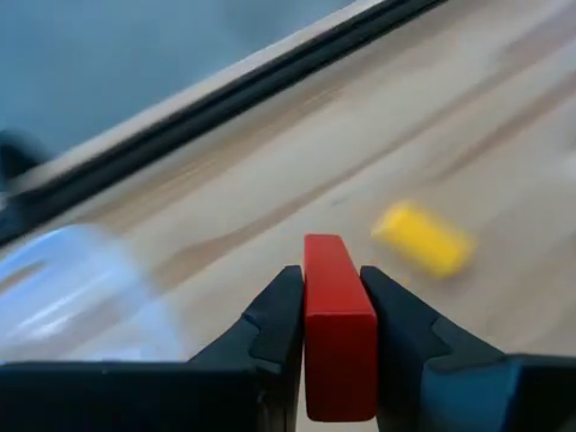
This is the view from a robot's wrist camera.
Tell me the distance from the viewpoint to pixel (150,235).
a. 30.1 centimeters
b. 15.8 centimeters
a.
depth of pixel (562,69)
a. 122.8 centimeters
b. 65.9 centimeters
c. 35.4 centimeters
c.
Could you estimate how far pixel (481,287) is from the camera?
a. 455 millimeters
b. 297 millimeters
b.
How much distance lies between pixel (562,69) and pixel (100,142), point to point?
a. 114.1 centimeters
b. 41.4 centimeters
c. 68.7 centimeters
b.
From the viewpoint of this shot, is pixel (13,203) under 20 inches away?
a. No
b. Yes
b.
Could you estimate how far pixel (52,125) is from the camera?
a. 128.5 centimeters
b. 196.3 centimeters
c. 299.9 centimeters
a.
